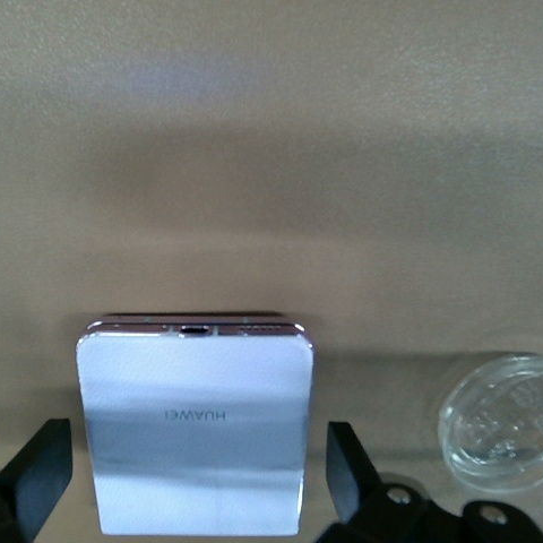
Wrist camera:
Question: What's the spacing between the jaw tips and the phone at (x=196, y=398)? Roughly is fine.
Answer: 3 centimeters

